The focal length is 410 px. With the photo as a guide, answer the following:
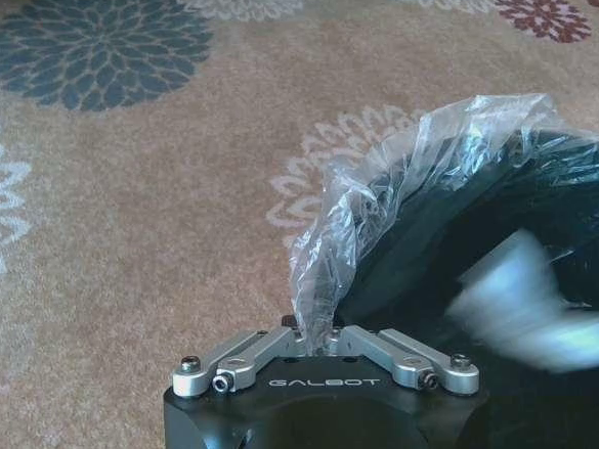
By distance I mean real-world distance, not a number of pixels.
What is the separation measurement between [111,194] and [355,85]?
441 mm

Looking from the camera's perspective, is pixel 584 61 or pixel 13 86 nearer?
pixel 13 86

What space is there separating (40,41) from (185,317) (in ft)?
1.889

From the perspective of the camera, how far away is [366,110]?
675 mm

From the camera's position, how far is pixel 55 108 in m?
0.602

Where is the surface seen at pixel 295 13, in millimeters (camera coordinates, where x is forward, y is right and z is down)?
(811, -8, -423)

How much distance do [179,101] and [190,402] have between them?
0.596 metres

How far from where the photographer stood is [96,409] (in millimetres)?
391

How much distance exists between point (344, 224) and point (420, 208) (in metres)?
0.042

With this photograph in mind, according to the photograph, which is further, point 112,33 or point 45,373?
point 112,33

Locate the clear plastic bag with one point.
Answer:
[392,182]

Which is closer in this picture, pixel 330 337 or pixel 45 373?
pixel 330 337

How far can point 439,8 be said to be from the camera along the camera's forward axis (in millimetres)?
878

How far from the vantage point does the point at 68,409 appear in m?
0.388

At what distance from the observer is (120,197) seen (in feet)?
1.733

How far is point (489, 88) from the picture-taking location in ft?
2.452

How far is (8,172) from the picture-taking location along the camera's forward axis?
1.740 feet

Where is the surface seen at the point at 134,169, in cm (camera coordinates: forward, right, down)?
(55.6, -22.9, -7.7)
